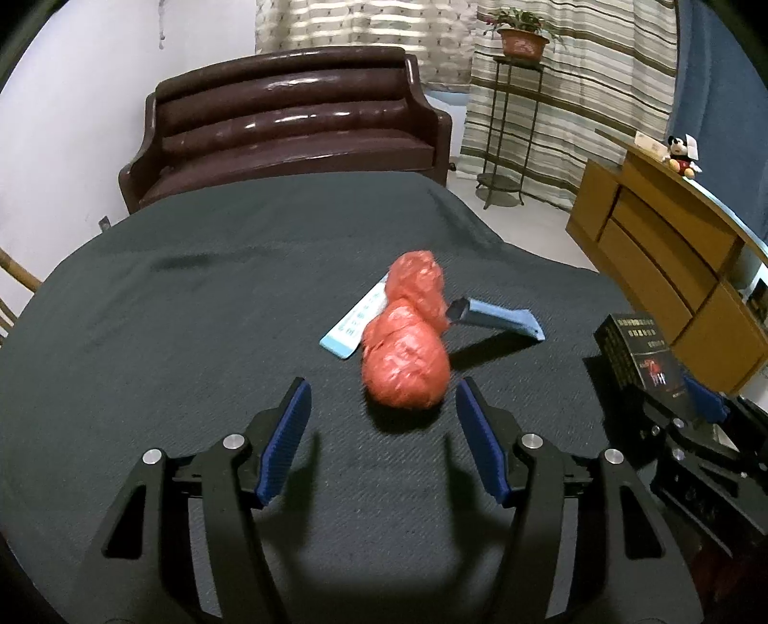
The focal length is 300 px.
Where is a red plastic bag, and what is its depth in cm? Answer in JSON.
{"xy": [406, 369], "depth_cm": 13.1}
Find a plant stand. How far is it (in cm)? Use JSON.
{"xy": [497, 183], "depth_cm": 162.7}
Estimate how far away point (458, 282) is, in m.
0.23
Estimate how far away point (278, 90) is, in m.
1.40
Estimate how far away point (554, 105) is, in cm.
129.9
